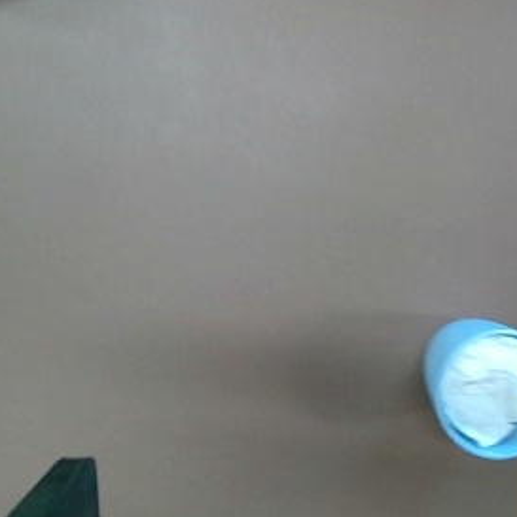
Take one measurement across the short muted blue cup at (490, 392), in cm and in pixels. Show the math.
True span ~ 8.1 cm
Opposite edges: (466, 452), (515, 331)
Span in the image = sqrt((515 - 466)**2 + (452 - 331)**2) = 131 px
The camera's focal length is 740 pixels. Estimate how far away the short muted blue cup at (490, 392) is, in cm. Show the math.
Distance from the camera = focal length * true span / span in the image = 740 * 8.1 / 131 = 45.8 cm
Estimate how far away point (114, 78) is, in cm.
51.9
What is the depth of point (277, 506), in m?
0.534
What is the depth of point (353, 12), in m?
0.536
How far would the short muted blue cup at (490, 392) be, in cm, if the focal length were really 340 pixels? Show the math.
Distance from the camera = focal length * true span / span in the image = 340 * 8.1 / 131 = 21.0 cm
